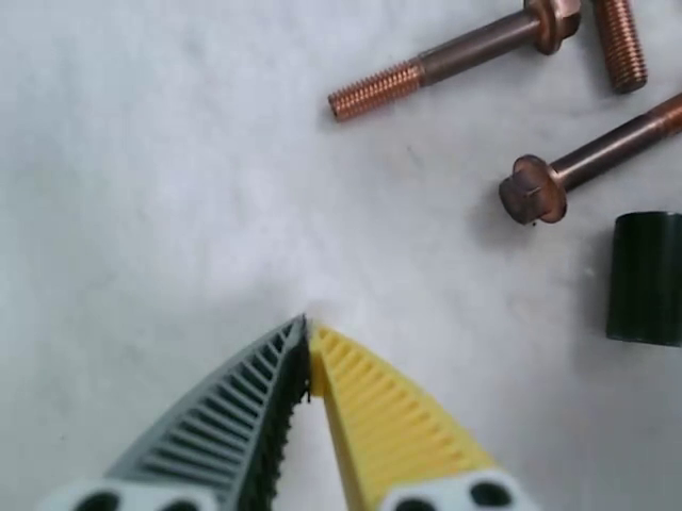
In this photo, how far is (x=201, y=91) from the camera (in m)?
0.144

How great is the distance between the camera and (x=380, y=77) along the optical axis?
0.136m

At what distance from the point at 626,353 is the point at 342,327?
7.7 centimetres

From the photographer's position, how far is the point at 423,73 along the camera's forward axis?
135mm

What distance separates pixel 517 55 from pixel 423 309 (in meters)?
0.078

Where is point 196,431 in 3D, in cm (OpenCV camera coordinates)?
(-2.5, 3.4, 9.0)

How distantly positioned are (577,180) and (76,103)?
0.145 metres

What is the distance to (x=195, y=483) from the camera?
0.078 meters

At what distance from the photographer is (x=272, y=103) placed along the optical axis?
143 millimetres

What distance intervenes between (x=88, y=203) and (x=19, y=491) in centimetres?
8.4

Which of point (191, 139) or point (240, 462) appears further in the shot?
point (191, 139)

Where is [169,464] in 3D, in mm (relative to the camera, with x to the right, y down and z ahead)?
(-27, 36, 81)

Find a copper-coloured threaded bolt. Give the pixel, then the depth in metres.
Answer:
[453,59], 0.135 metres

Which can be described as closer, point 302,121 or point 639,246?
point 639,246

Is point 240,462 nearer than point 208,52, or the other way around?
point 240,462

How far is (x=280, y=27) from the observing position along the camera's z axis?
14.5cm

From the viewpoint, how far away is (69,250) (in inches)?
5.58

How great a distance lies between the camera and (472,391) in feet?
0.433
